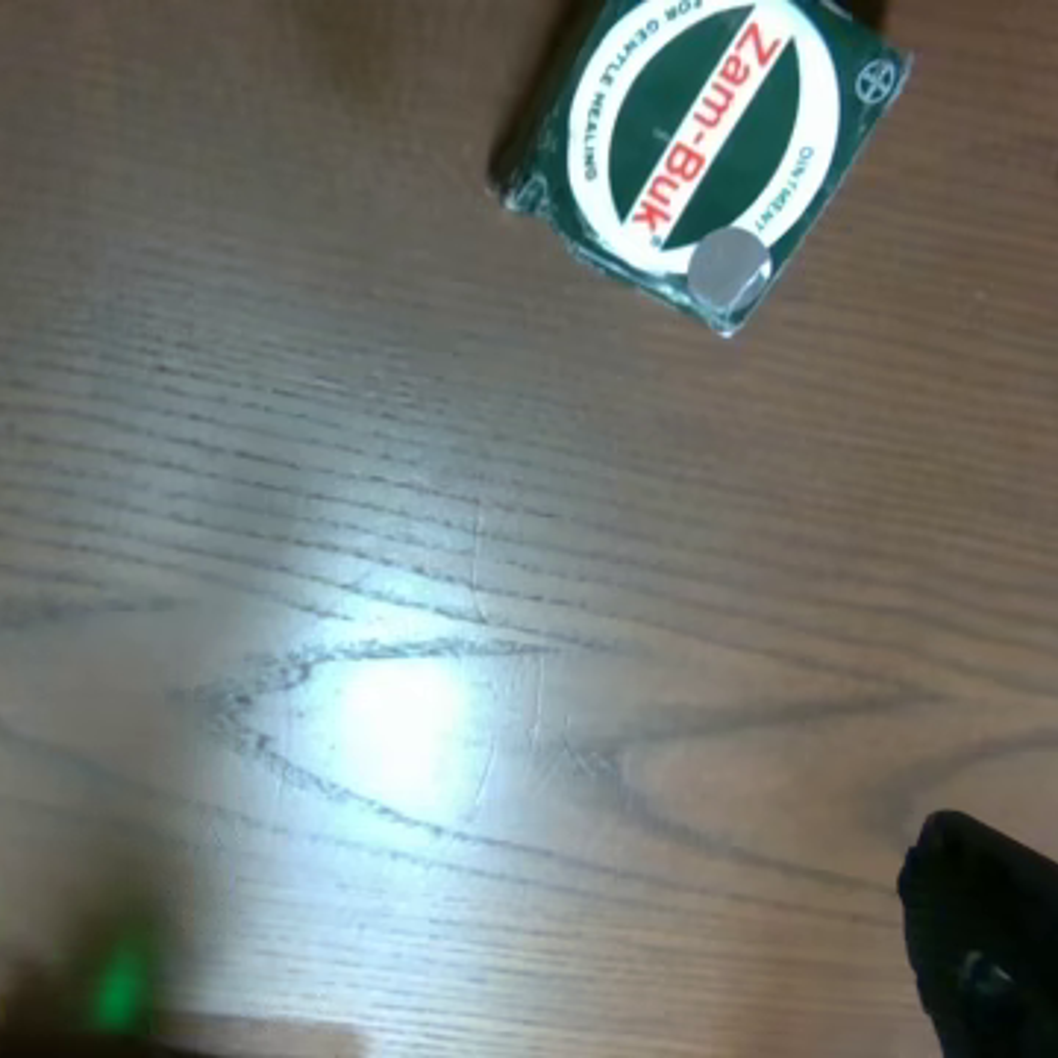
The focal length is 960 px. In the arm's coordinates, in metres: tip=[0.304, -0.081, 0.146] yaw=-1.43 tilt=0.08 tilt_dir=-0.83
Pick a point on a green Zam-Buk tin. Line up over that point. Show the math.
Green Zam-Buk tin: at (718, 98)
Where the gripper would land: (395, 411)
Offset right in the image ≈ 0.063 m
Offset up in the image ≈ 0.073 m
Image right, in the arm's axes = (cos(yaw), sin(yaw)) = (cos(-1.43), sin(-1.43)) = (0.140, -0.990)
Image up, in the arm's axes = (-sin(yaw), cos(yaw)) = (0.990, 0.140)
Move = offset right * image right + offset up * image up = 0.063 * (0.140, -0.990) + 0.073 * (0.990, 0.140) = (0.081, -0.052) m
New position = tip + move = (0.304, -0.081) + (0.081, -0.052) = (0.385, -0.133) m
Distance to move = sqrt(0.081^2 + (-0.052)^2) = 0.096 m
Already lined up (within 0.02 m)? 0.096 >= 0.02, so no
